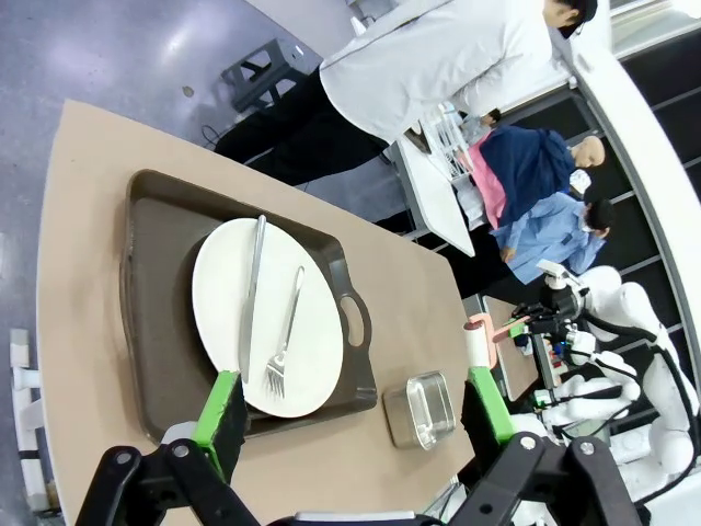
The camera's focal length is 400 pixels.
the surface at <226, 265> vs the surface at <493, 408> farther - the surface at <226, 265>
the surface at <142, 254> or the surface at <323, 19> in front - the surface at <142, 254>
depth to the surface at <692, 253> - 3068 millimetres
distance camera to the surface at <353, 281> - 716 millimetres
